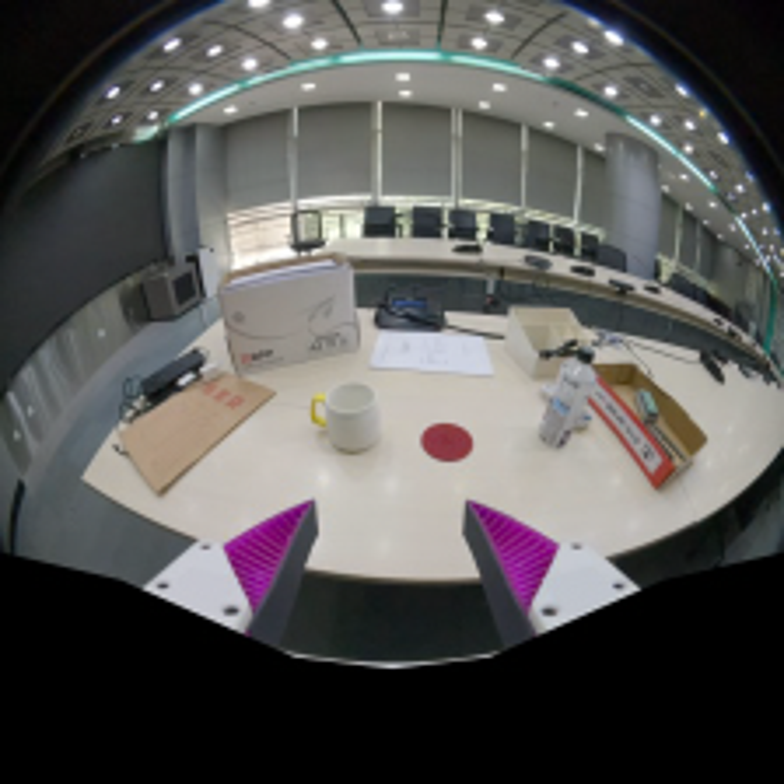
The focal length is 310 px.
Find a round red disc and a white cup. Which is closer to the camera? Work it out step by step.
Round red disc: at (442, 442), depth: about 52.5 cm
White cup: at (351, 421), depth: about 46.5 cm
Depths: 46.5 < 52.5
Closer: white cup
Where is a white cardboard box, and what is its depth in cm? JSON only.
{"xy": [288, 313], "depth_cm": 65.0}
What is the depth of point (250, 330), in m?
0.634
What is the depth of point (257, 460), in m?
0.481
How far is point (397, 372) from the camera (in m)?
0.705
